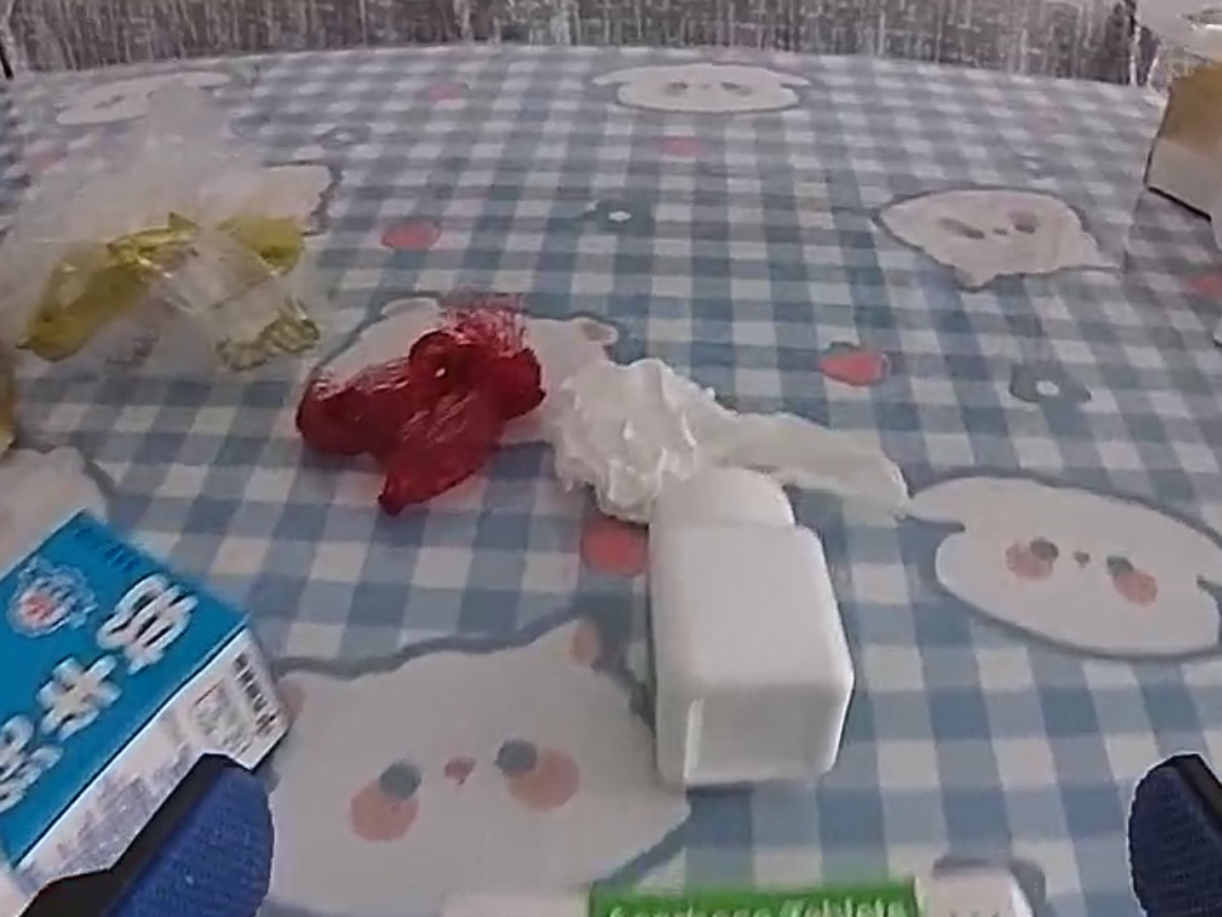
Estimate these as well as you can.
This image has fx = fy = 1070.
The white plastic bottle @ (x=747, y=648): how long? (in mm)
74 millimeters
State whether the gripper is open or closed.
It is open.
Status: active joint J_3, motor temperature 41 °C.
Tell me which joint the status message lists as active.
The active joint is J_3.
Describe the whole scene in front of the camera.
Several packages and crumpled wrappers are scattered over a blue and white checked tablecloth printed with cartoon animal faces. A white container lies near the middle, with crumpled red and white material just beyond it. Two dark blue gripper tips show at the lower left and lower right.
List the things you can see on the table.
There is a white plastic bottle, a blue and white box, a crumpled red wrapper, a crumpled white piece of material, a clear bag with something yellow-green, part of a green and white package, and part of a brown object at the right edge.
